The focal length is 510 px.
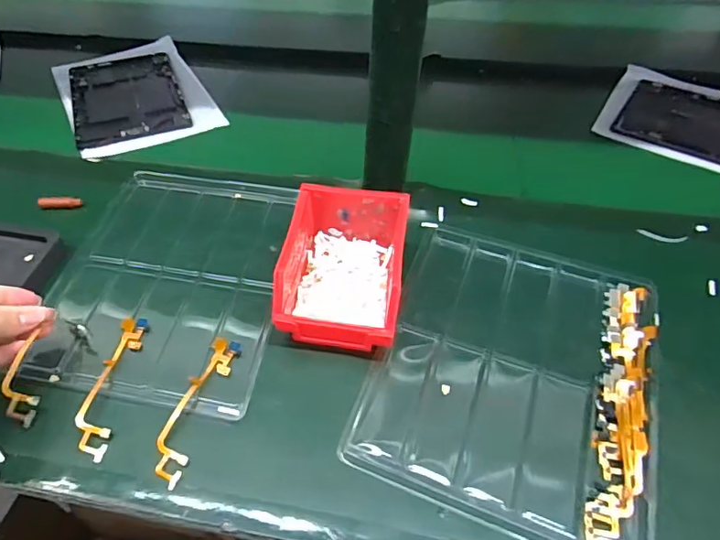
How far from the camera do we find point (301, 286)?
48.7 centimetres

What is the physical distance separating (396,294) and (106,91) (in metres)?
0.617

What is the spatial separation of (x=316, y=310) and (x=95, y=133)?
0.445 m

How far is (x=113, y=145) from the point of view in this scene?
2.138 feet

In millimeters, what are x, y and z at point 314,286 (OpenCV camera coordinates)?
(-45, 16, 487)

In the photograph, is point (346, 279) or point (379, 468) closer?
point (379, 468)

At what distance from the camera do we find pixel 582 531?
36.7cm

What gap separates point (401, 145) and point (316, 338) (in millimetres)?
214

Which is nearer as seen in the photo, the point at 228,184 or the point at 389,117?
the point at 389,117

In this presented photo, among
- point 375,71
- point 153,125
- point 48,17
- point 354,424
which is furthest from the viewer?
point 48,17

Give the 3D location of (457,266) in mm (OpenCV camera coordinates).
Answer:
(97, -3, 523)

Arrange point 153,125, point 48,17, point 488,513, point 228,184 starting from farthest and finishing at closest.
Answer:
point 48,17, point 153,125, point 228,184, point 488,513

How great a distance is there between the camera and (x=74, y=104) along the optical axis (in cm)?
71.7

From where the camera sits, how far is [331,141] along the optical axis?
70.3 centimetres

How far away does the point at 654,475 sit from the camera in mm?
400

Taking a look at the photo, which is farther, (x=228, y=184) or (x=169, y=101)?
(x=169, y=101)

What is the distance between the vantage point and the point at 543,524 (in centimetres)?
36.9

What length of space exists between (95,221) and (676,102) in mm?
808

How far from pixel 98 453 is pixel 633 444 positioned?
1.358 ft

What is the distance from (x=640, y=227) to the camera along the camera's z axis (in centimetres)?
56.5

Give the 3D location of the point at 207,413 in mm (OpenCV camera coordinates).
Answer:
(-126, 117, 406)

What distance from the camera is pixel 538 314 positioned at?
497 millimetres

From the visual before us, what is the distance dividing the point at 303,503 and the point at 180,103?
59.0 centimetres
